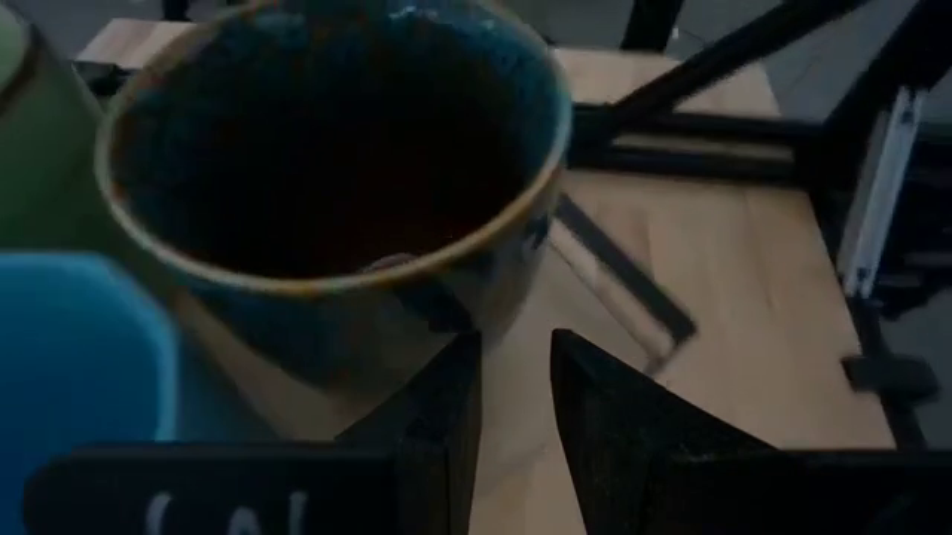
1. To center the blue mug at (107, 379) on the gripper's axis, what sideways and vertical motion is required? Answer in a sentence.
Go 0.113 m to the left and 0.017 m down.
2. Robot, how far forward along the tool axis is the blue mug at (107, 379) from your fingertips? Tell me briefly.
0.016 m in the pointing direction.
